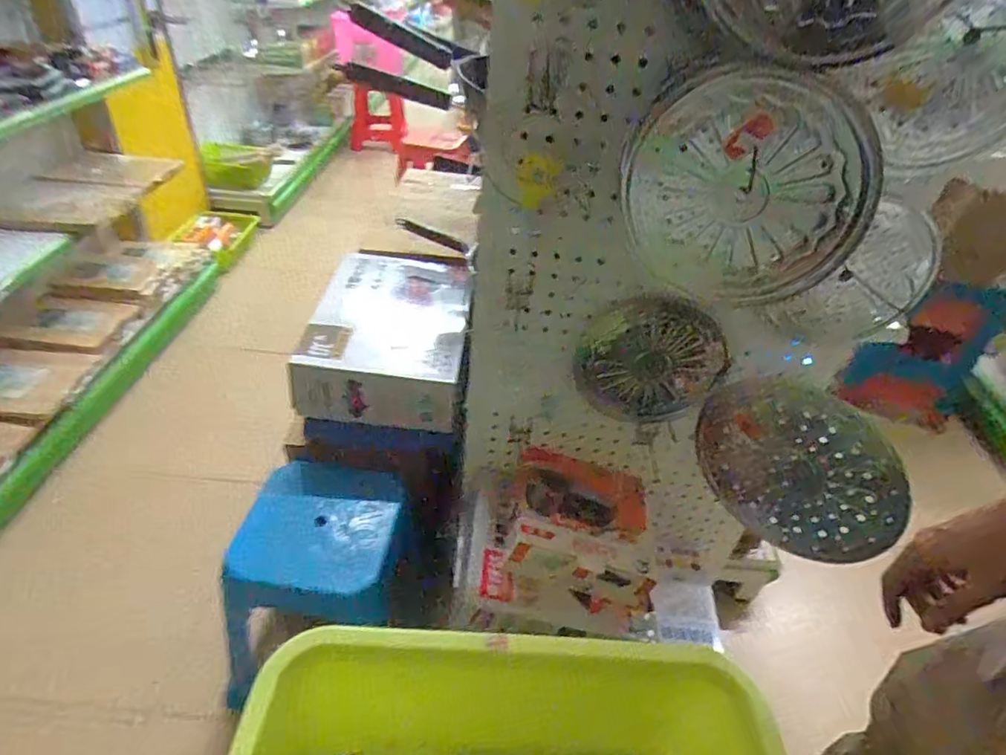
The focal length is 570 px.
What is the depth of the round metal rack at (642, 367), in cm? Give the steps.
Edges: (572, 360), (731, 360)
Physical span ≈ 26.7 cm
Span in the image = 731 - 572 = 159 px
Distance from the camera = focal length * physical span / span in the image = 570 * 26.7 / 159 = 95.7 cm
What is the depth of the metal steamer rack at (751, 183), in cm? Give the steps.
Edges: (620, 181), (883, 181)
Physical span ≈ 30.1 cm
Span in the image = 883 - 620 = 263 px
Distance from the camera = focal length * physical span / span in the image = 570 * 30.1 / 263 = 65.2 cm
